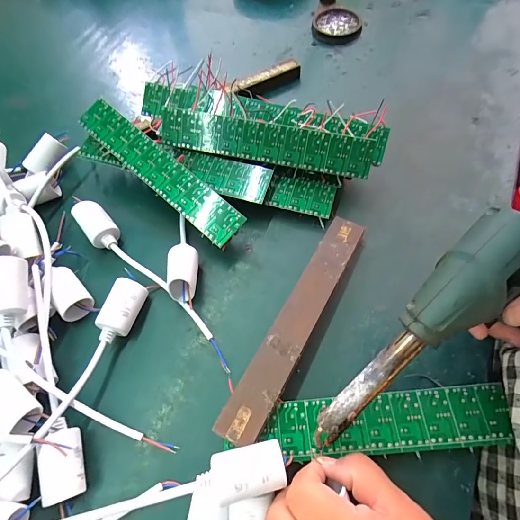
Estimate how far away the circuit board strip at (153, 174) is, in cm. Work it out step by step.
Edges: (81, 117), (231, 237)
True size ≈ 18.6 cm
Apparent size = √((231 - 81)² + (237 - 117)²) = 192 px
Focal length ≈ 350 px
Depth = focal length × true size / apparent size = 350 × 18.6 / 192 = 33.9 cm
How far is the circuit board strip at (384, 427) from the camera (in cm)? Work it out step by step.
Edges: (260, 434), (509, 416)
True size ≈ 17.8 cm
Apparent size = √((509 - 260)² + (434 - 416)²) = 250 px
Depth = focal length × true size / apparent size = 350 × 17.8 / 250 = 24.9 cm
